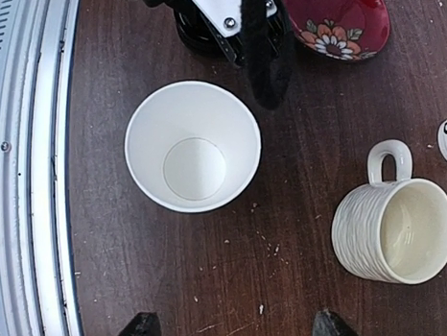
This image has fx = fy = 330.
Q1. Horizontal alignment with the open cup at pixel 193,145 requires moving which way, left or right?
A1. left

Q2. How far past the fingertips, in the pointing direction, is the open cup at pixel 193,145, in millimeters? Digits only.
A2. 229

